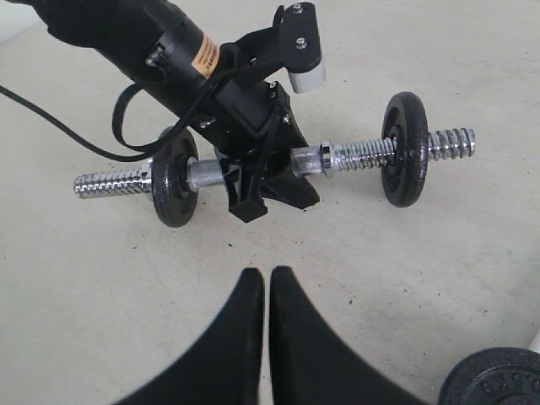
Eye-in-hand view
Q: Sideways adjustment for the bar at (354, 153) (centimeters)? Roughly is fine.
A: 7 centimeters right.
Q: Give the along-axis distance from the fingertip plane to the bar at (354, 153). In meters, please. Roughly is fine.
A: 0.20 meters ahead.
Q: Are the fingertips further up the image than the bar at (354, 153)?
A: No.
